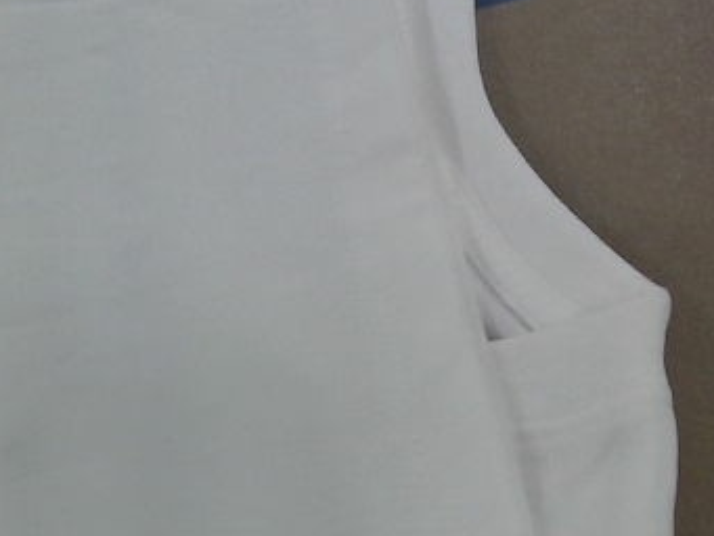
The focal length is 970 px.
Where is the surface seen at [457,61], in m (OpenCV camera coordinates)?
(0.027, -0.054, 0.257)

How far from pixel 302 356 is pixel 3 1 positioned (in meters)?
0.155

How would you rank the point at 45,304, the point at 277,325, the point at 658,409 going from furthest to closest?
the point at 45,304 → the point at 277,325 → the point at 658,409

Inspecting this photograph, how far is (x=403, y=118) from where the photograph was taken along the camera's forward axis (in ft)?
0.818

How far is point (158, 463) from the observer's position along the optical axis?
0.230m

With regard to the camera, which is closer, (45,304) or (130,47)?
(45,304)

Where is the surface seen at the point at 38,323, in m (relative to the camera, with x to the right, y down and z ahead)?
(-0.079, 0.014, 0.256)

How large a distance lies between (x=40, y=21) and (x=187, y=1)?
44 mm

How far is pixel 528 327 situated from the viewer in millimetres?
215

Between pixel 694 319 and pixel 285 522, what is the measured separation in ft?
0.342

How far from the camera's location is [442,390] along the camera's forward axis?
0.701ft

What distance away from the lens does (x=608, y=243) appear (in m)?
0.231

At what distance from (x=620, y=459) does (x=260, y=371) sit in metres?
0.088

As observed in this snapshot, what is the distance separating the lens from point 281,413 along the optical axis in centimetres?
22.8

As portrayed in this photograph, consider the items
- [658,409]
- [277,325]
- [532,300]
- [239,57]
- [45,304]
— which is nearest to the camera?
[658,409]

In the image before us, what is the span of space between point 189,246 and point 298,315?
38mm

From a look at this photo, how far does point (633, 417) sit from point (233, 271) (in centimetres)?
10.7

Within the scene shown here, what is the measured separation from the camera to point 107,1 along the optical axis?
0.299 meters

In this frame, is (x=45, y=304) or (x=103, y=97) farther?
(x=103, y=97)

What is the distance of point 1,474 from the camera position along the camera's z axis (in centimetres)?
23.8

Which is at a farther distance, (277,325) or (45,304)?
(45,304)

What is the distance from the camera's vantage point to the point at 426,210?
0.235 m

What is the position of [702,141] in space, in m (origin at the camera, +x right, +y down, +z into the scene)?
(0.087, -0.032, 0.238)
